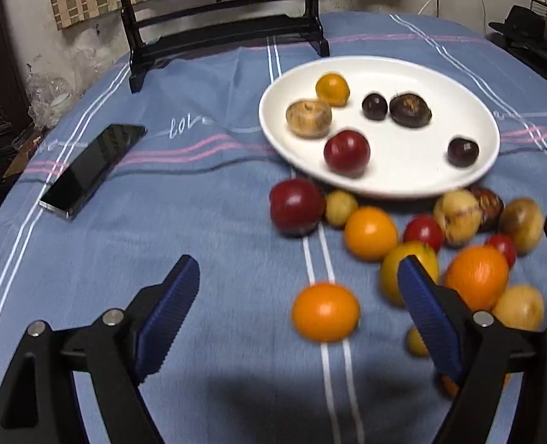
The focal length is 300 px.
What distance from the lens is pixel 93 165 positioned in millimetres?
296

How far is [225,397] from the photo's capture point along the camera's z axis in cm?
15.3

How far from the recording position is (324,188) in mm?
235

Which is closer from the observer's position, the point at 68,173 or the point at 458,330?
the point at 458,330

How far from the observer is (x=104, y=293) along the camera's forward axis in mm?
203

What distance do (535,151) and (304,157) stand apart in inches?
10.86

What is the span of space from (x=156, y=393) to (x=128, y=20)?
0.539 m

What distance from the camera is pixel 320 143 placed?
0.917 feet

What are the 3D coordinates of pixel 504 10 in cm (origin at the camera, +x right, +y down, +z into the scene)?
(110.1, -96.5, 80.9)

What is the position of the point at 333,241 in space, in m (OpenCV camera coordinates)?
(0.044, 0.015, 0.216)

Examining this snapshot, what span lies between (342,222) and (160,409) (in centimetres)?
18.0

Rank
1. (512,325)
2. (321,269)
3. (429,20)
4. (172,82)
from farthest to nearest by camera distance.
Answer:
(429,20) > (172,82) > (321,269) > (512,325)

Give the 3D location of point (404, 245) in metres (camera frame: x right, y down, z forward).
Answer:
(0.078, 0.016, 0.166)

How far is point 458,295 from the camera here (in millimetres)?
83

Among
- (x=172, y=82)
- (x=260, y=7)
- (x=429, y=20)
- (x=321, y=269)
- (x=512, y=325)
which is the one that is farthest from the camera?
(x=260, y=7)

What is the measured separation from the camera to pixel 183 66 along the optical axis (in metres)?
0.450

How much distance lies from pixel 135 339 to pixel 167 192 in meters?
0.210

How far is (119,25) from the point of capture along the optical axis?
905 millimetres

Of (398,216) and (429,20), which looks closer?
(398,216)

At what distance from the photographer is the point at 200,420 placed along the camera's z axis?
0.473 feet

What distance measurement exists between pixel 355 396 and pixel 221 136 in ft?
0.826

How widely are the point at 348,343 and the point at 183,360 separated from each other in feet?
0.337
